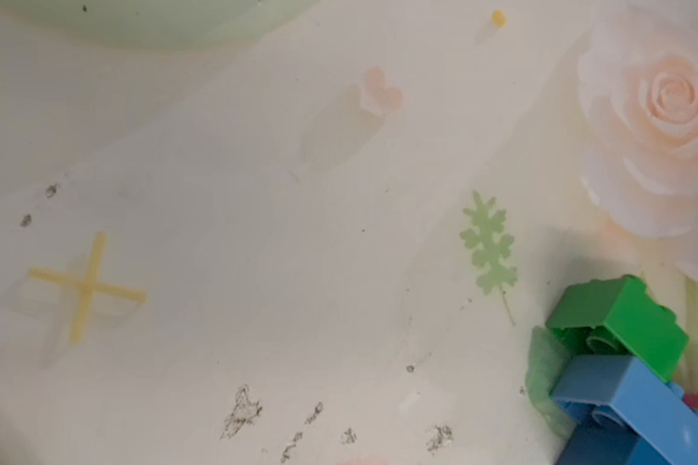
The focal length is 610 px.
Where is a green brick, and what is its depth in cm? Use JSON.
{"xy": [608, 317], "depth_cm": 21.2}
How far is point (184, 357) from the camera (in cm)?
19.4
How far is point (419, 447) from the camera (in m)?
0.21
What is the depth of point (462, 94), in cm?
23.4
